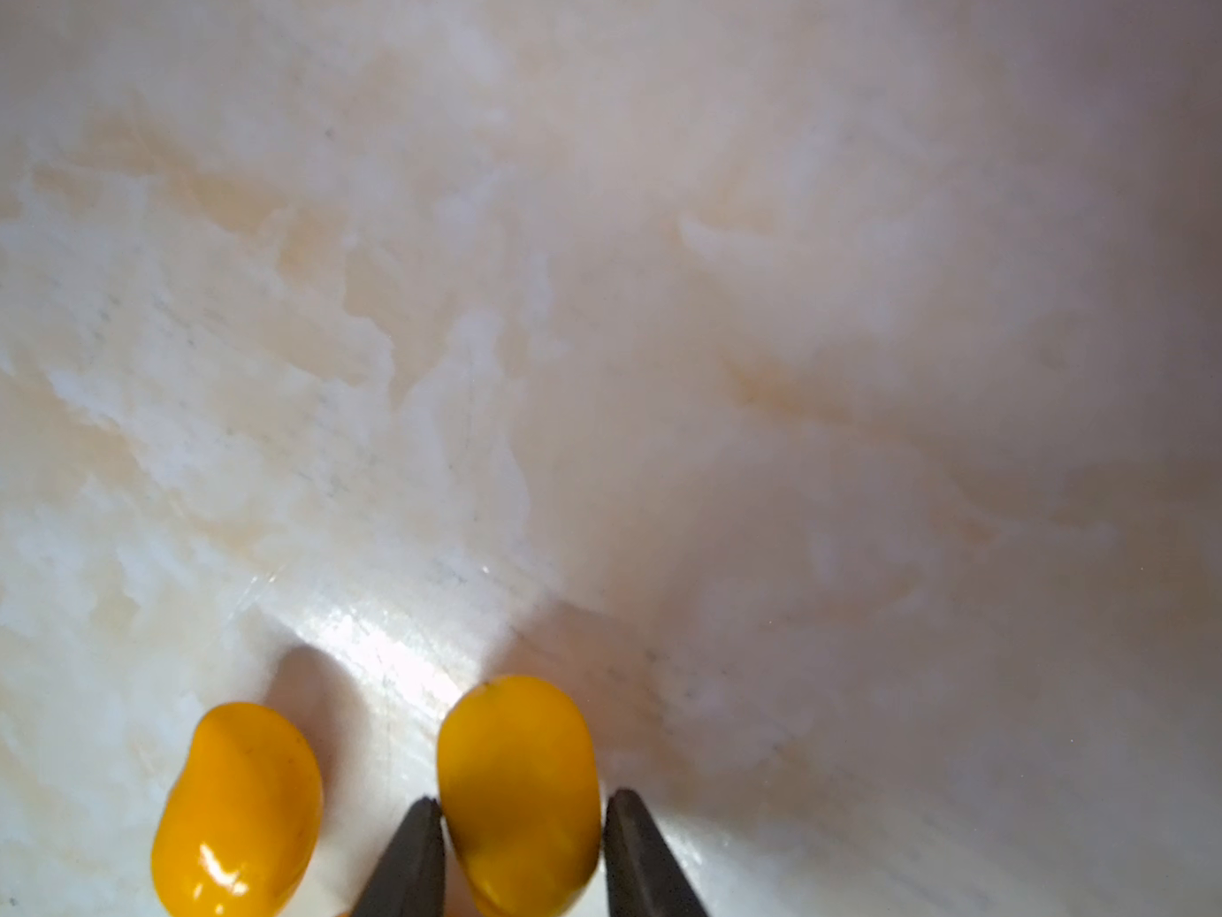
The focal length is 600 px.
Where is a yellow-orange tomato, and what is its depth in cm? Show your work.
Location: (242, 813)
Edge pixels: (168, 800), (313, 848)
Size in the image = √((313 - 168)² + (848 - 800)²) = 153 px
Physical size ≈ 2.6 cm
Depth = focal length · physical size / size in the image = 600 · 2.6 / 153 = 10.2 cm
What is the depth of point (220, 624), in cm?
11.6
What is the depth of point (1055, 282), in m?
0.08
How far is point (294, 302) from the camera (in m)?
0.10
